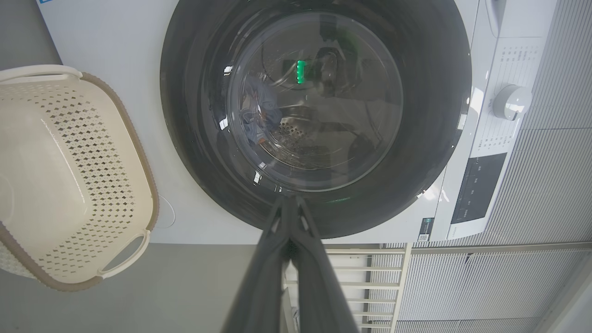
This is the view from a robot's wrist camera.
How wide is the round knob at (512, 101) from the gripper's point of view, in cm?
About 5.4 centimetres, judging by the image.
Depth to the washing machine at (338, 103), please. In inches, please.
The camera is 14.8 inches from the washing machine at (338, 103).
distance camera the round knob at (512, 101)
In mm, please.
About 350 millimetres from the camera.
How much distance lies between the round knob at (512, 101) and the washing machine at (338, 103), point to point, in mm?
The distance is about 282 millimetres.
